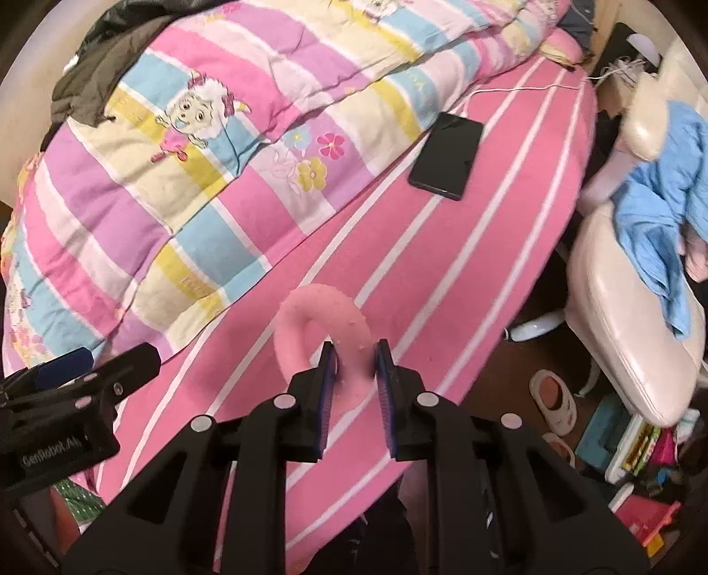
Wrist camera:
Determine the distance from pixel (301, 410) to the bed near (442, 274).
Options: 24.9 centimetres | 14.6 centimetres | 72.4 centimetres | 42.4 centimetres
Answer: 24.9 centimetres
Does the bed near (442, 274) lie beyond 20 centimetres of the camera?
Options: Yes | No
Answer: Yes
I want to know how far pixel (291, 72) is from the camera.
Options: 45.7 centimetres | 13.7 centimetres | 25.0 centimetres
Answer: 25.0 centimetres
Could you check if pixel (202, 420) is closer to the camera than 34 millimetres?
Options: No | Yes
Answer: No
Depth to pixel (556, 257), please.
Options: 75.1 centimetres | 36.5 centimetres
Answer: 75.1 centimetres
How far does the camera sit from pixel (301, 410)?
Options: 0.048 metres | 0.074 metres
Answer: 0.074 metres
